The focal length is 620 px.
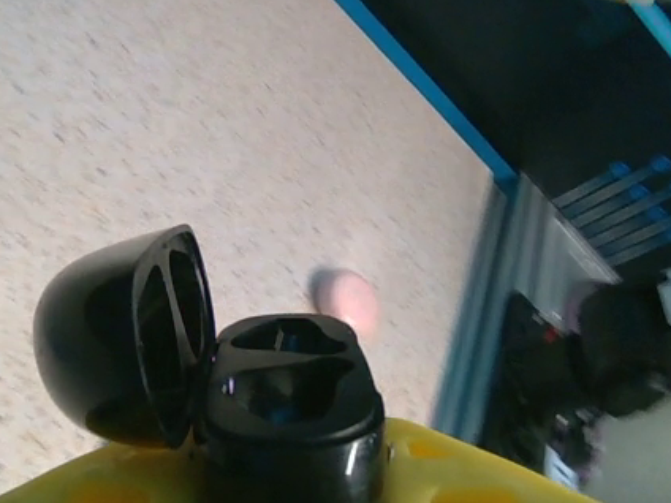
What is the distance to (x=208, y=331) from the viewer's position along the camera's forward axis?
0.09m

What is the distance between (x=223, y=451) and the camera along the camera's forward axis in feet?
0.21

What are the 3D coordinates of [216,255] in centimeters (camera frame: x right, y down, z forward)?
(-7.7, 0.2, 39.4)

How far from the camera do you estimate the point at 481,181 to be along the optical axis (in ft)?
2.28

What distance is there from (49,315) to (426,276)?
483mm

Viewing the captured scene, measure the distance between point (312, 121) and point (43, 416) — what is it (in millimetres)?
333

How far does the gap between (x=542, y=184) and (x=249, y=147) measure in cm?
44.9

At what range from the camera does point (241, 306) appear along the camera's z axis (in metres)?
0.39

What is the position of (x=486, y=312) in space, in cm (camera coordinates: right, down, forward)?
(13.8, 5.5, 58.0)

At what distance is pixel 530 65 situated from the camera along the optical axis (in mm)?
696

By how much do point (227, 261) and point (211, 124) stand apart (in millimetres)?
112

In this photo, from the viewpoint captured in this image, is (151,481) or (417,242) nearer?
(151,481)

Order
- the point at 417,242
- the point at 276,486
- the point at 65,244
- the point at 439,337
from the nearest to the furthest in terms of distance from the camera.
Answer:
1. the point at 276,486
2. the point at 65,244
3. the point at 439,337
4. the point at 417,242

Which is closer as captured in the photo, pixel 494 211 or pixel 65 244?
pixel 65 244

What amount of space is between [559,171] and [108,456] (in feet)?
2.48

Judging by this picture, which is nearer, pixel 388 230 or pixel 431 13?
pixel 388 230

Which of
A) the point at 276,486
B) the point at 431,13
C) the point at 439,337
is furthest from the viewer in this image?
the point at 431,13

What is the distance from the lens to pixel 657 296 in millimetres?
463

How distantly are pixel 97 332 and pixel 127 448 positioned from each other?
19 millimetres

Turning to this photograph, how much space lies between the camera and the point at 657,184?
731mm

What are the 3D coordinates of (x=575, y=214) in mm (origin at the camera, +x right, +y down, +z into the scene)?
(297, -47, 788)

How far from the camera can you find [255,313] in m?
0.40

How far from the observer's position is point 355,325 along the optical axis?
433mm
